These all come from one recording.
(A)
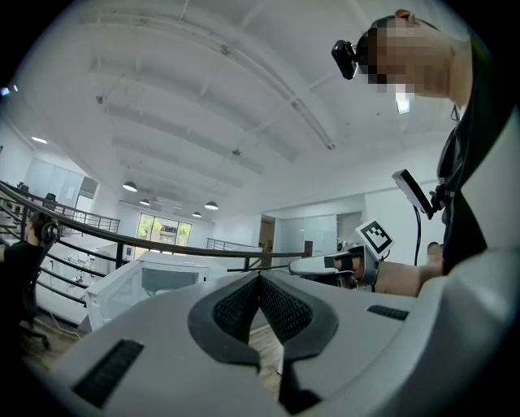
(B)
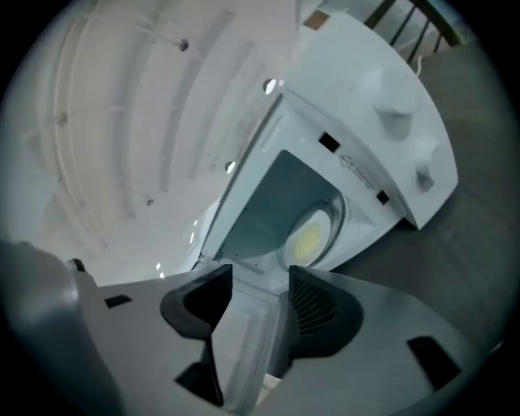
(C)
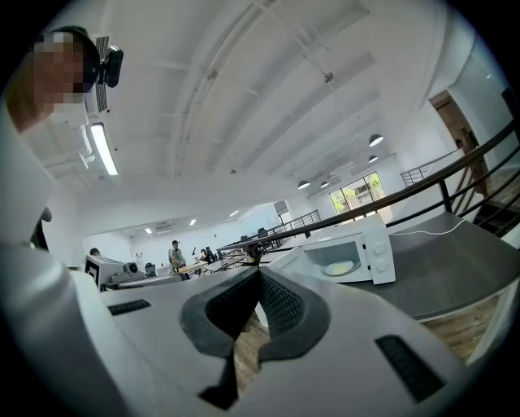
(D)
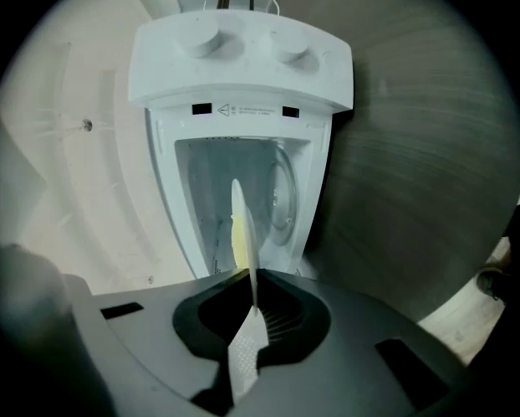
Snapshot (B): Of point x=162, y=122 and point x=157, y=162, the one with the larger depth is point x=157, y=162.
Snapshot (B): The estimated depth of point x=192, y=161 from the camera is 4.06 metres.
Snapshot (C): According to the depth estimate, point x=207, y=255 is 5.10 metres from the camera.
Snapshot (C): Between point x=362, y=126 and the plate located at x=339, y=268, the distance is 6.03 metres.
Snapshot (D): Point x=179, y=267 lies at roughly 3.39 metres from the camera.
